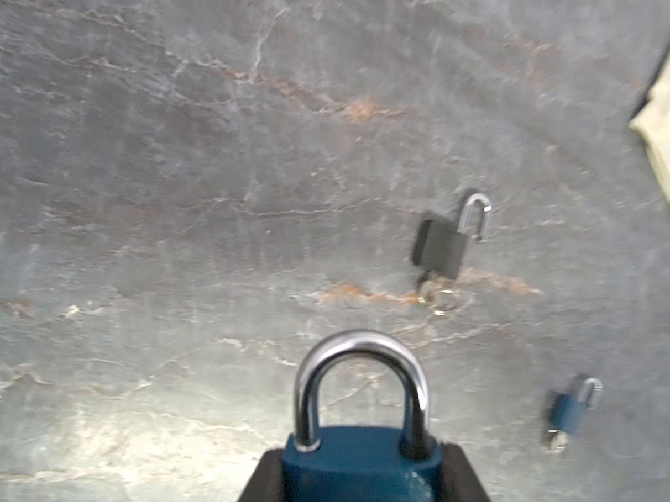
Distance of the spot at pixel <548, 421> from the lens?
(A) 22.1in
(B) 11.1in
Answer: B
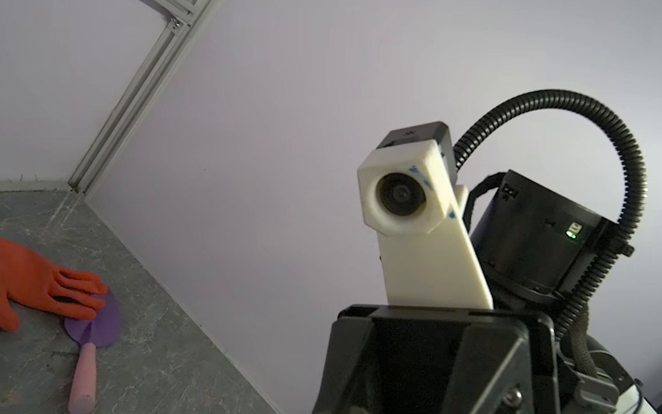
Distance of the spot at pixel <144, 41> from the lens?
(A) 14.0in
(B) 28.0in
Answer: B
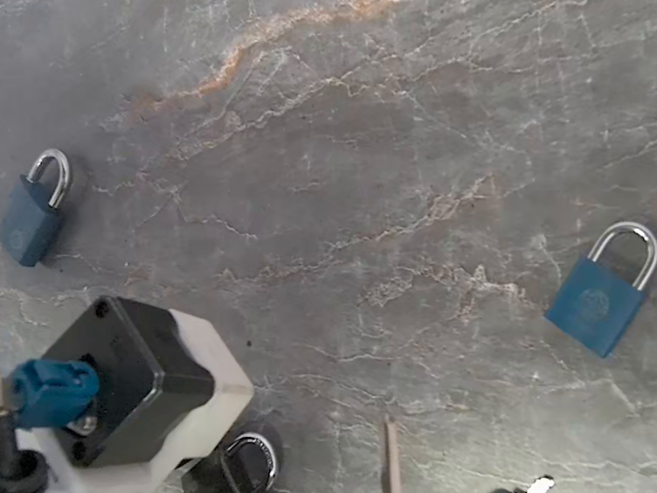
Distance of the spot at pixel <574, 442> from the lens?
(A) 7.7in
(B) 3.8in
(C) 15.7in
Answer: A
